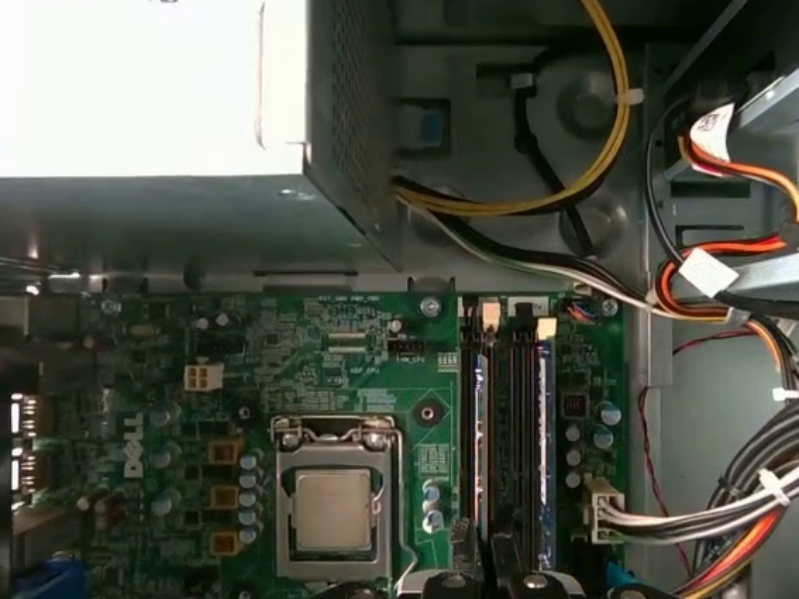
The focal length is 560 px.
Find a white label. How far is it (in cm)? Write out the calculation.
Location: (702, 271)
Endpoints: (685, 259), (726, 287)
Apparent size = √((726 - 685)² + (287 - 259)²) = 50 px
Real size ≈ 1.4 cm
Distance from the camera = focal length × real size / apparent size = 560 × 1.4 / 50 = 15.7 cm
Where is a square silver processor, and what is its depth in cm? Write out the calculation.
Location: (333, 499)
Endpoints: (332, 470), (332, 551)
Apparent size = 551 - 470 = 81 px
Real size ≈ 3.3 cm
Distance from the camera = focal length × real size / apparent size = 560 × 3.3 / 81 = 22.8 cm
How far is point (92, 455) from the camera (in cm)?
22.8
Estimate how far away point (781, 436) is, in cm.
17.4
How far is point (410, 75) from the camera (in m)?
0.24
